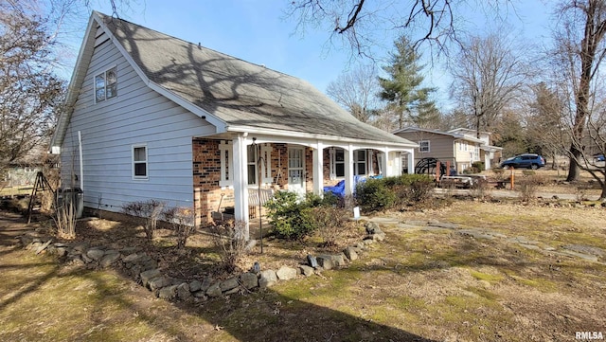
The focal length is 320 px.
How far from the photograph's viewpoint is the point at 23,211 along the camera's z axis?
12.4 meters

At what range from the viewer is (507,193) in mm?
14586

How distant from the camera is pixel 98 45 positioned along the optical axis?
10.6 m

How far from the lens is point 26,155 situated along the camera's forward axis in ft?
35.5

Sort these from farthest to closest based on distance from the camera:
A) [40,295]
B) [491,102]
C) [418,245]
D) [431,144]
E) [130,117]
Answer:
[491,102] > [431,144] > [130,117] > [418,245] > [40,295]

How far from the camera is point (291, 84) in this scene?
1549cm

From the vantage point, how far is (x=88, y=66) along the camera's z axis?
438 inches

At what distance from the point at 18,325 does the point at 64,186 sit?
34.6ft

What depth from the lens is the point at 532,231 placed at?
7.40 meters

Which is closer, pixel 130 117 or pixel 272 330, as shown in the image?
pixel 272 330

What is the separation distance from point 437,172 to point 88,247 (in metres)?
18.7

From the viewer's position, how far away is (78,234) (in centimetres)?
813

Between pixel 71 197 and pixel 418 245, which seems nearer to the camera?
pixel 418 245

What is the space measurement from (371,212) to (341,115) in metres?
6.46

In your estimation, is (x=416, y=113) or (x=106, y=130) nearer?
(x=106, y=130)

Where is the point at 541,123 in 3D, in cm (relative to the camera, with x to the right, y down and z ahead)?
(916, -182, 1227)

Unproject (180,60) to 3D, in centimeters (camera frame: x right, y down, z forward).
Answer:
(-402, -363, 1045)

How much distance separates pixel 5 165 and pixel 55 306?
759cm

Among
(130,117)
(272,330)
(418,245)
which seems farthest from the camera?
(130,117)

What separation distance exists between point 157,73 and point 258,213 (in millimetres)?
4768

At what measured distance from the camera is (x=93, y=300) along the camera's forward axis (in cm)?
439

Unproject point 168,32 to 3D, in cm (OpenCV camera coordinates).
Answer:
(-501, -513, 1184)

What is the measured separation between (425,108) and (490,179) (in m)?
21.3
